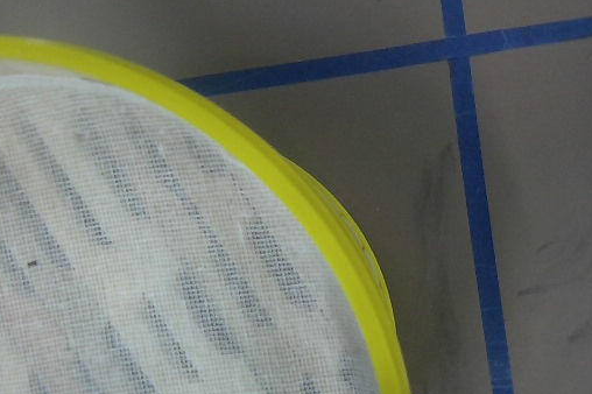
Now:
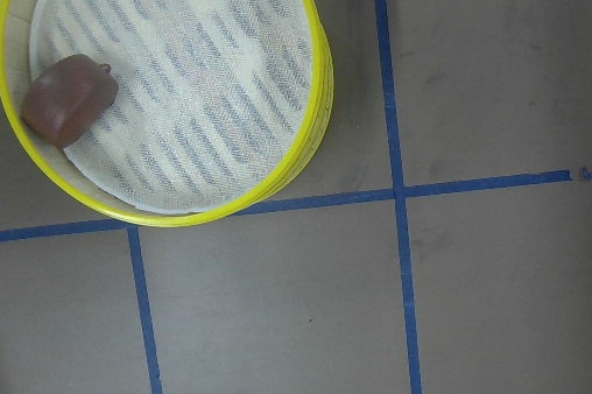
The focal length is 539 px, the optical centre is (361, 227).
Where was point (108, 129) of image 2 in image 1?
out of view
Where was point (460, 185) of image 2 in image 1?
out of view
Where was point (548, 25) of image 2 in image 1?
out of view
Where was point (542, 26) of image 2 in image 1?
out of view
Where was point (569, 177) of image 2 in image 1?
out of view
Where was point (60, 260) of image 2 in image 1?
out of view
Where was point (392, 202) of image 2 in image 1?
out of view
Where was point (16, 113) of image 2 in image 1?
out of view
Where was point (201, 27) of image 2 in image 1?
[112, 336]
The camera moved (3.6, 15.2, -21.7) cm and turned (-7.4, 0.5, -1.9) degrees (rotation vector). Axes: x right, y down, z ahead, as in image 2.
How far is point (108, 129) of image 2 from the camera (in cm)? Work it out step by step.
Same point in image 1: out of view, so can't triangulate
Estimated depth ≈ 39.3 cm
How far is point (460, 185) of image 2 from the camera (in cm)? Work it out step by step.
Same point in image 1: out of view, so can't triangulate
Estimated depth ≈ 48.5 cm
